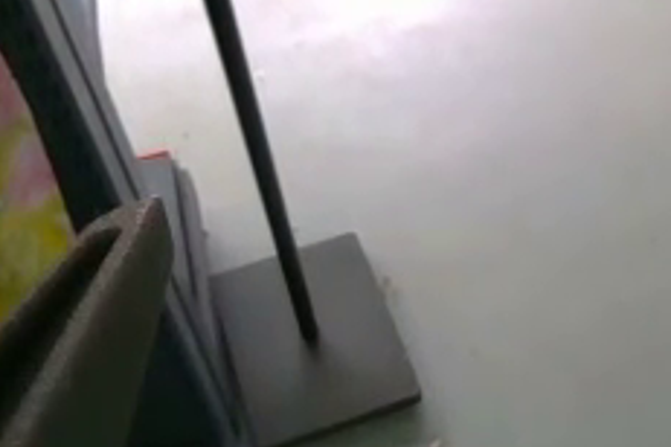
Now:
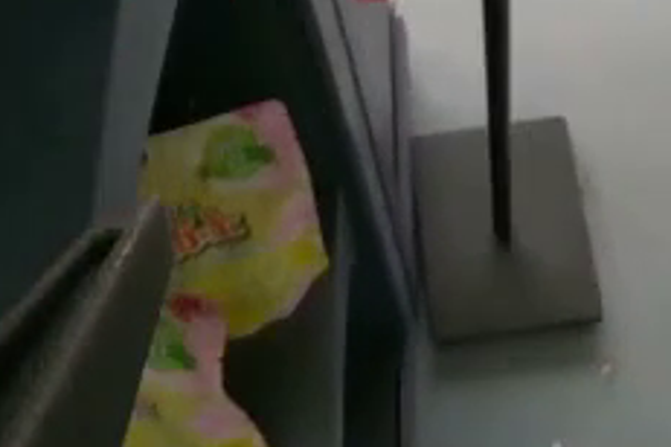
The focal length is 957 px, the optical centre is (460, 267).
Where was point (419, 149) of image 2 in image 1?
[218, 285]
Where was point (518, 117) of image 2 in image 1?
[307, 237]
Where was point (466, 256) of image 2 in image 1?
[277, 368]
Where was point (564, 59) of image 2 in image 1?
[355, 199]
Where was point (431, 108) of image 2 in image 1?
[225, 251]
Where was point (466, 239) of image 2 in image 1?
[275, 352]
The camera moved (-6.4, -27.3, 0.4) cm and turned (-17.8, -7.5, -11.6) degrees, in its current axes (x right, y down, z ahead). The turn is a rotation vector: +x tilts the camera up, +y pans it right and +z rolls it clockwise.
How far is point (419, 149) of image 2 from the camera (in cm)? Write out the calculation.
Match in image 1: (218, 285)
Lens distortion: small
Corrected for the turn = (218, 285) rotated by (17.8, 7.5, 11.6) degrees = (371, -54)
Parallax in y = -54 - 149 = -203 px
Pixels from centre = -54 - 267 = -321 px
Depth = (focal length · move down - pixels from centre · move ahead) / parallax = (957 · (-27.3) - (-321) · 0.4) / (-203) = (-26126.1 - (-128.4)) / (-203) = -25997.7 / (-203) = 128.1 cm
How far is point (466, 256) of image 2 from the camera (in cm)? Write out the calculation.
Match in image 1: (277, 368)
Lens distortion: small
Corrected for the turn = (277, 368) rotated by (17.8, 7.5, 11.6) degrees = (416, 43)
Parallax in y = 43 - 256 = -213 px
Pixels from centre = 43 - 267 = -224 px
Depth = (focal length · move down - pixels from centre · move ahead) / parallax = (957 · (-27.3) - (-224) · 0.4) / (-213) = (-26126.1 - (-89.6)) / (-213) = -26036.5 / (-213) = 122.2 cm
